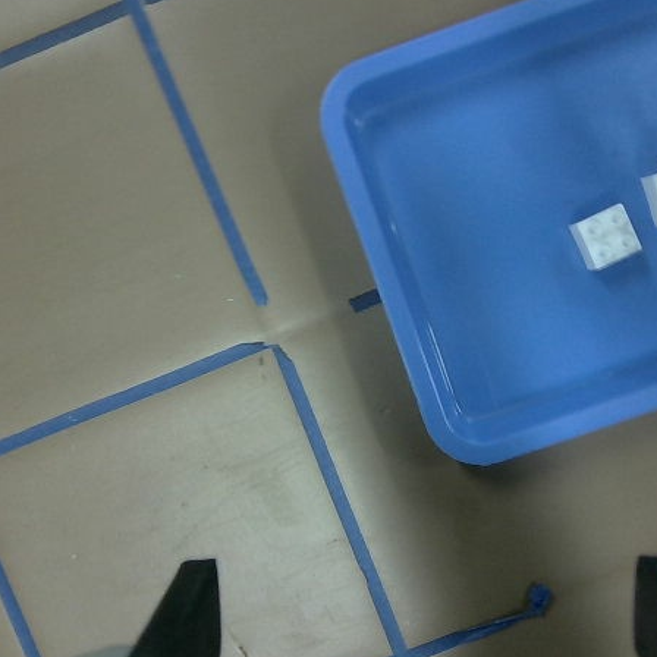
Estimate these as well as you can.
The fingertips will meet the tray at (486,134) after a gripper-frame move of 6.1 cm to the right, 15.2 cm up and 31.9 cm forward.
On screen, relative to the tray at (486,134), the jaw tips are lower.
